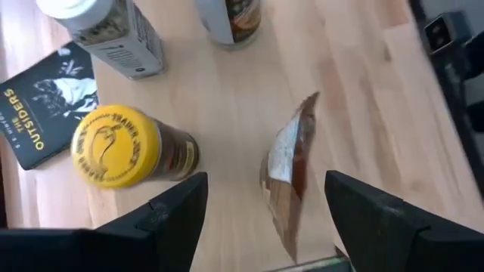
Is the gripper's left side, from the camera's view, the side facing the white-lidded jar seen at (107, 23)?
yes
Suppose the book seen at (49, 94) and the lid seen at (78, 13) traded spots. Would the book seen at (49, 94) then be farther from the camera than the lid seen at (78, 13)?
no
